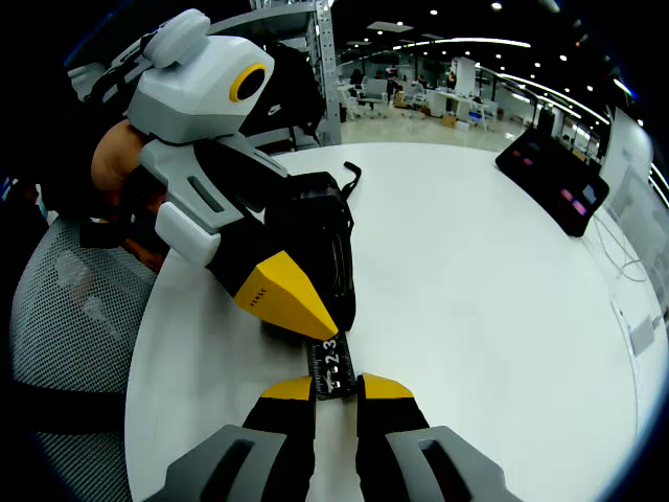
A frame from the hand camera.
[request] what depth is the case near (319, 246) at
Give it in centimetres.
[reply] Roughly 10.7 centimetres from the viewpoint.
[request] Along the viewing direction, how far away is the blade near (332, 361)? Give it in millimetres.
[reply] Roughly 111 millimetres.
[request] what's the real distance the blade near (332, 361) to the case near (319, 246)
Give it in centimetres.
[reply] Straight line: 6.1 centimetres.
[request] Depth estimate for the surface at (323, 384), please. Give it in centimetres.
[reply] The depth is 10.4 centimetres.
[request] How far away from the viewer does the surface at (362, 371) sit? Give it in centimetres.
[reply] Estimated at 12.9 centimetres.
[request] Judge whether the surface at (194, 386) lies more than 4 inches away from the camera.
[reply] Yes.
